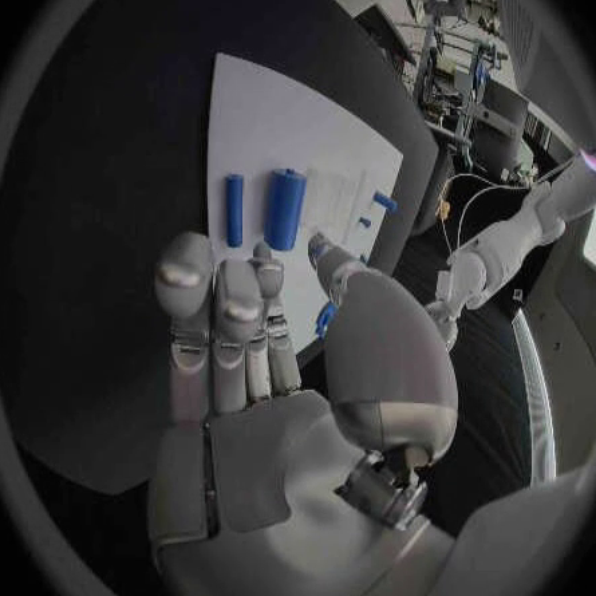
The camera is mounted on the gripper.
Quick check: how far is the cylinders located at (284, 208) from point (214, 212)?

0.061 metres.

Is point (415, 281) nearer the camera than point (314, 95), or is it the reverse?

Point (314, 95).

Could you tell me how far apart point (415, 281) and point (358, 224) really are?

1.717 metres.

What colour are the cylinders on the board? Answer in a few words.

Bright blue

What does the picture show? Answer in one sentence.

A grey robotic hand reaches over a white board holding several objects on a dark table, with another robot arm and lab equipment in the background.

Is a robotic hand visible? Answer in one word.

Yes

How far does the cylinders located at (284, 208) lie from the point of view of this shot?

0.149 metres.

